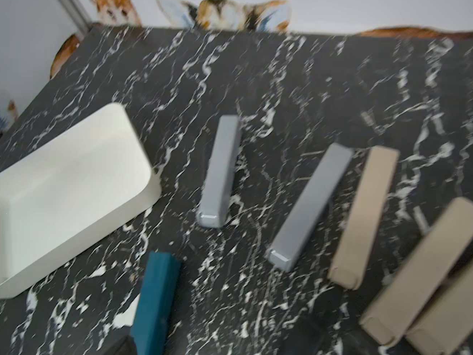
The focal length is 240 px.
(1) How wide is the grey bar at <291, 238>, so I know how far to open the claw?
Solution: 2.7 centimeters.
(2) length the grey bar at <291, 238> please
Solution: 14.5 centimeters.
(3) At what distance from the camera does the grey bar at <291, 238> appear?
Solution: 24.5 centimeters.
